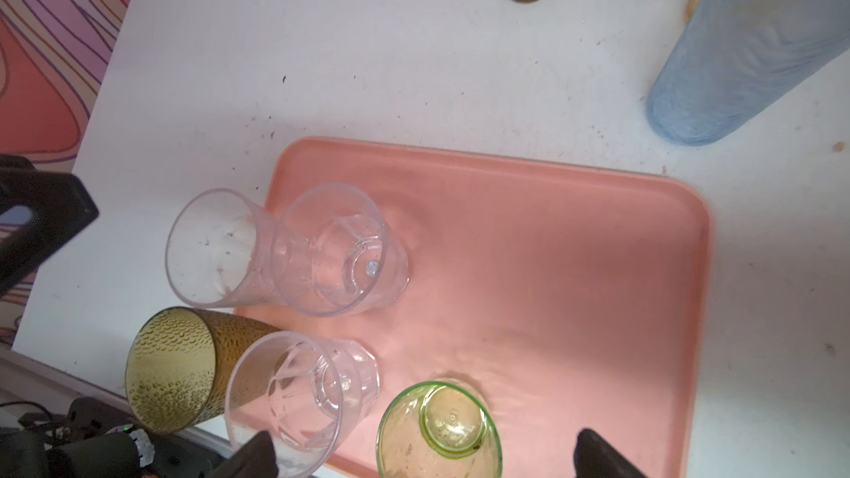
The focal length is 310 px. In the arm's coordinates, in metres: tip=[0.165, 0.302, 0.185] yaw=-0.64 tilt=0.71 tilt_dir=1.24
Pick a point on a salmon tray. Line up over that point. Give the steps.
Salmon tray: pixel (547, 261)
Where the gripper would land: (470, 379)
Error right in the picture: about 0.067 m
Error up in the picture: about 0.087 m
Picture right, in the arm's axes = (cos(yaw), sin(yaw)) = (cos(-0.64), sin(-0.64)) = (0.802, -0.597)
Picture up, in the arm's axes = (-sin(yaw), cos(yaw)) = (0.597, 0.802)
Move = error right * picture right + error up * picture up = 0.067 * (0.802, -0.597) + 0.087 * (0.597, 0.802) = (0.106, 0.030) m
Target = tip + move = (0.165, 0.302) + (0.106, 0.030) = (0.271, 0.332) m
Distance to move = sqrt(0.106^2 + 0.030^2) = 0.110 m
Lined up to begin with (within 0.02 m)? 0.110 >= 0.02, so no
